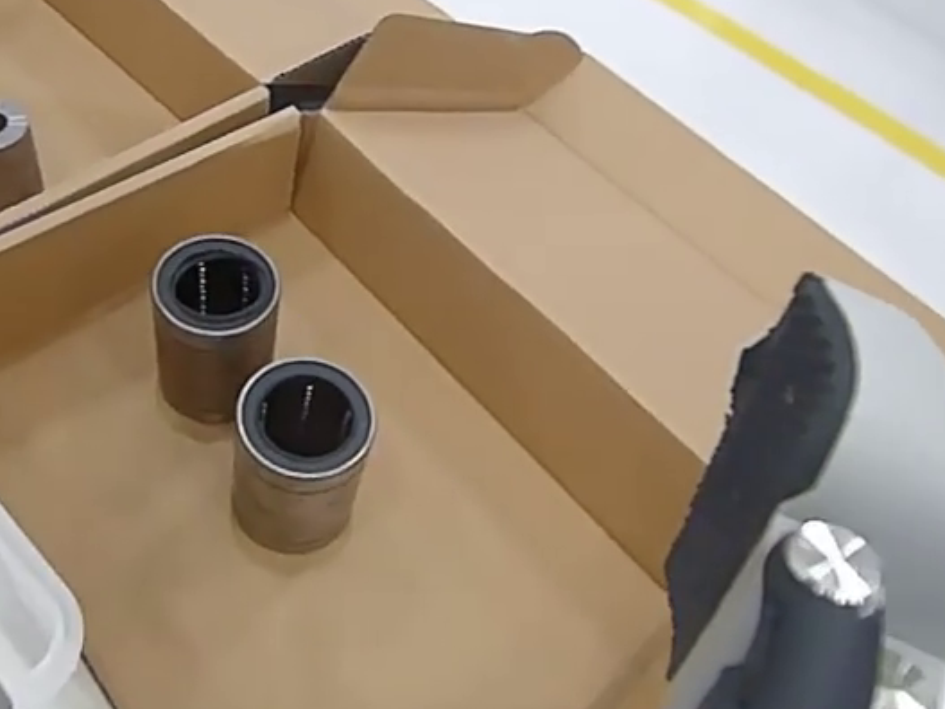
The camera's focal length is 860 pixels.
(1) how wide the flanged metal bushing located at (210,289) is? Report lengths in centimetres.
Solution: 4.7 centimetres
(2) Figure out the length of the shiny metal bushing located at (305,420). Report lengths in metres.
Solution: 0.079 metres
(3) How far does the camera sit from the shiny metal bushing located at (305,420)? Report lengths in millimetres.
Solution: 349 millimetres
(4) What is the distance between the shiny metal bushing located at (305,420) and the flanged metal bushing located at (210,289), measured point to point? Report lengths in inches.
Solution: 2.8 inches
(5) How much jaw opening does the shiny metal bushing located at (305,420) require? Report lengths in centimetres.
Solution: 4.8 centimetres
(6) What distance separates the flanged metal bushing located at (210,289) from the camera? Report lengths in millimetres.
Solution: 369 millimetres
